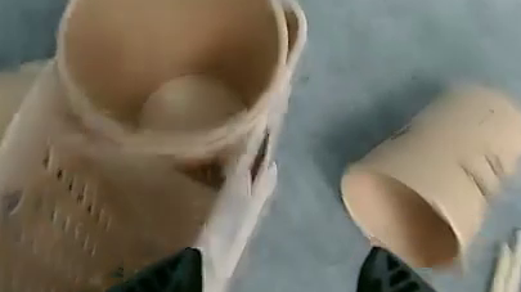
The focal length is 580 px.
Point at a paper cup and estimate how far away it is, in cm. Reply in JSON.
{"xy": [402, 209], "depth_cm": 33.5}
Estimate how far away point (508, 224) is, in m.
0.337
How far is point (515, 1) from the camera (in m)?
0.390
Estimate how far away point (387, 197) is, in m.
0.336
